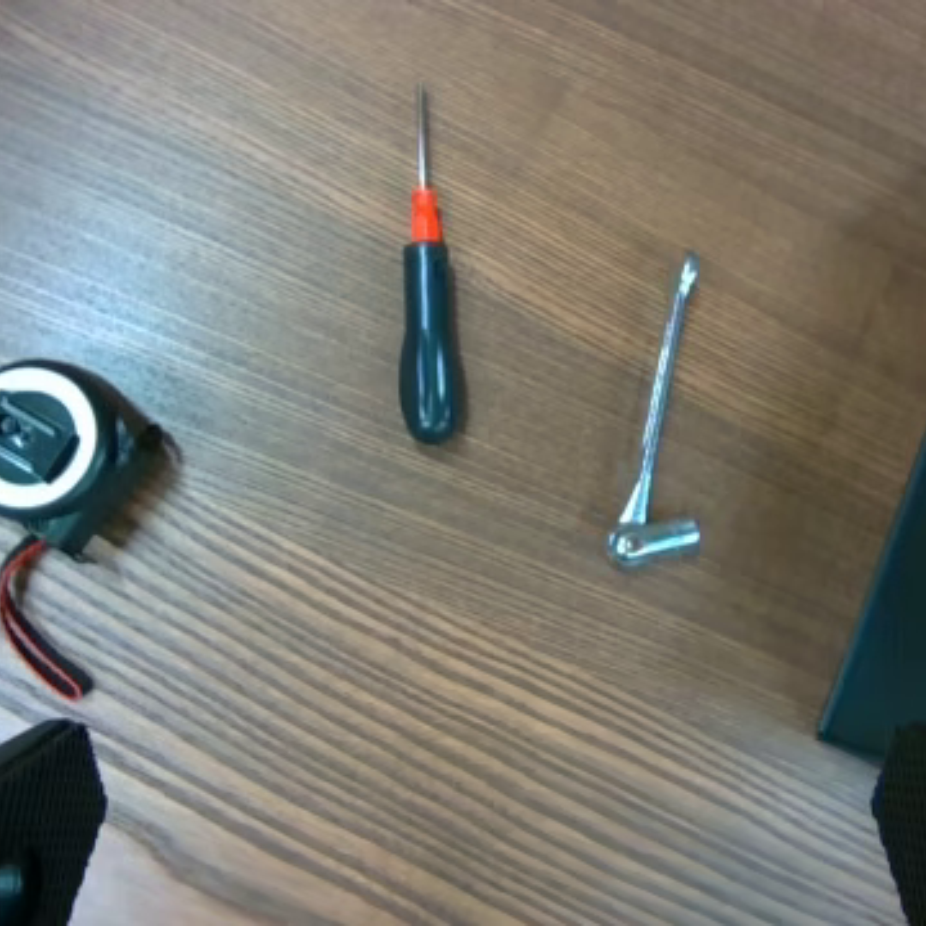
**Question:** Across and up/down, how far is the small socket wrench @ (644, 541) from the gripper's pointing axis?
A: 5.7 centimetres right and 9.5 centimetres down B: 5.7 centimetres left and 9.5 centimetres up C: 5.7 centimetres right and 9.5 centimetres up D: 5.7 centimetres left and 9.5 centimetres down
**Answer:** A

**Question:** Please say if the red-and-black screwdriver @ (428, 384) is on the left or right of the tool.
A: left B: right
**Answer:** A

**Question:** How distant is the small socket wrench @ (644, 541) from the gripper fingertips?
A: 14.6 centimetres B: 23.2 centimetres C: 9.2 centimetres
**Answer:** B

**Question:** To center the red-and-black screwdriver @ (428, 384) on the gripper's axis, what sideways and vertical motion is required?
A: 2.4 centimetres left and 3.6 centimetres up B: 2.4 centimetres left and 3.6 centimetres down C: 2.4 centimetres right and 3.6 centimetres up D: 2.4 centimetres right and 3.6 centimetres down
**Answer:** B

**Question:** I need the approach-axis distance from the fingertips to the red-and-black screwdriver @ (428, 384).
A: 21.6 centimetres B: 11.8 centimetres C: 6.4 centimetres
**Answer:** A

